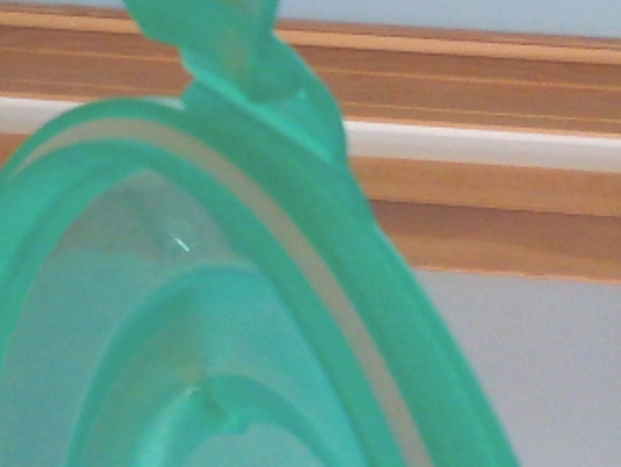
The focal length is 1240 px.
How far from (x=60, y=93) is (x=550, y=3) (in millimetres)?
519

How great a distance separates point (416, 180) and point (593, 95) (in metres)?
0.22

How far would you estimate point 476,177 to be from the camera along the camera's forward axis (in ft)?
4.87

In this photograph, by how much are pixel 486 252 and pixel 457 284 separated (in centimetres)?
5.2

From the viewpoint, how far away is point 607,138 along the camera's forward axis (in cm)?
140.5

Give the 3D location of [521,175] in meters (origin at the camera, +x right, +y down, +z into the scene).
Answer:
(0.245, -0.068, 1.489)

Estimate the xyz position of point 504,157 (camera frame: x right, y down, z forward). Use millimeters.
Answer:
(223, -89, 1469)

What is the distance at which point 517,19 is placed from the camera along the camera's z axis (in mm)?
1279

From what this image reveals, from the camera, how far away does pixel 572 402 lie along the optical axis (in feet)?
4.88

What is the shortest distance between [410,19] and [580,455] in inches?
21.55

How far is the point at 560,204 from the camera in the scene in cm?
148.7

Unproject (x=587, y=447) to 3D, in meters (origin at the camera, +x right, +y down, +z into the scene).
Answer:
(0.312, 0.242, 1.484)

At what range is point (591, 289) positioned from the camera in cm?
150.1

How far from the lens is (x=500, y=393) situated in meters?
1.49

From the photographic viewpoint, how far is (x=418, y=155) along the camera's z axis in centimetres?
147.4

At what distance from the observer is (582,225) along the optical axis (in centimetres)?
150.8
